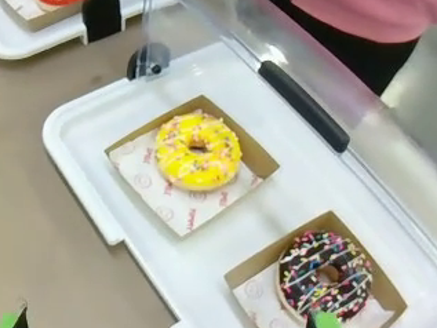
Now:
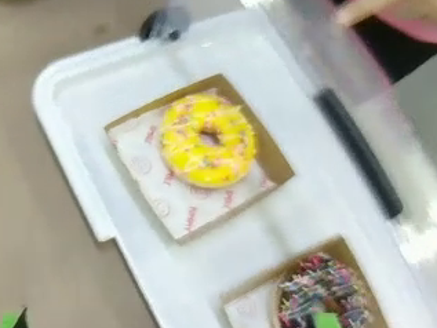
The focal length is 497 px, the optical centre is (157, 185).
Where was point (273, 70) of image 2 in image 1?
[252, 89]
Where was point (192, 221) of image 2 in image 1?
[193, 220]
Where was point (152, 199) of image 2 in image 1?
[155, 206]
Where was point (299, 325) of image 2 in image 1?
[303, 294]
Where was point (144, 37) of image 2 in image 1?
[132, 77]
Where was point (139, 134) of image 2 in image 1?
[138, 156]
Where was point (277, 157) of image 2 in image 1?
[263, 156]
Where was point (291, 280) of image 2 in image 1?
[290, 255]
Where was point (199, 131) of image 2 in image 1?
[188, 144]
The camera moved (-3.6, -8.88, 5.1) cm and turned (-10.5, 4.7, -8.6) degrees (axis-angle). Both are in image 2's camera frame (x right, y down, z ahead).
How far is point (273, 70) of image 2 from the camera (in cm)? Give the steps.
Same point in image 1: (252, 89)
Lens distortion: small
With the camera's turn undone = (252, 89) rotated by (10.5, -4.7, 8.6) degrees = (235, 5)
Shift in y = 5 - 70 = -65 px
Pixels from centre = 5 - 185 = -180 px
Depth = (focal length · move down - pixels from centre · move ahead) / shift = (497 · (-8.88) - (-180) · 5.1) / (-65) = (-4413.36 - (-918)) / (-65) = -3495.36 / (-65) = 53.8 cm
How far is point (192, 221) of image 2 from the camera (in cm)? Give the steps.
Same point in image 1: (193, 220)
Lens distortion: small
With the camera's turn undone = (193, 220) rotated by (10.5, -4.7, 8.6) degrees = (153, 131)
Shift in y = 131 - 221 = -90 px
Pixels from centre = 131 - 185 = -54 px
Depth = (focal length · move down - pixels from centre · move ahead) / shift = (497 · (-8.88) - (-54) · 5.1) / (-90) = (-4413.36 - (-275.4)) / (-90) = -4137.96 / (-90) = 46.0 cm
